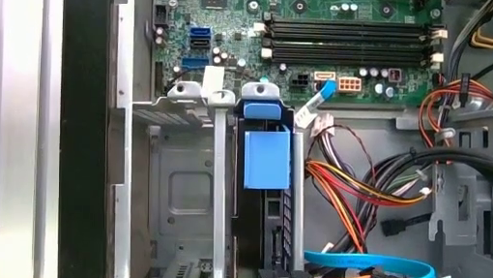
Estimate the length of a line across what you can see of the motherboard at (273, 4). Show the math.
Physical span ~ 24.2 cm
Edge pixels: (155, 4), (441, 4)
Span in pixels = 441 - 155 = 286 px
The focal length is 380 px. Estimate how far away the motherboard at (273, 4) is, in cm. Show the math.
Depth = focal length * physical span / span in pixels = 380 * 24.2 / 286 = 32.2 cm
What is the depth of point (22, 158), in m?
0.318
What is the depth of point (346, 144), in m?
0.330
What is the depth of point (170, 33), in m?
0.310
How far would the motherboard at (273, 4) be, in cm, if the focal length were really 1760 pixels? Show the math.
Depth = focal length * physical span / span in pixels = 1760 * 24.2 / 286 = 148.9 cm
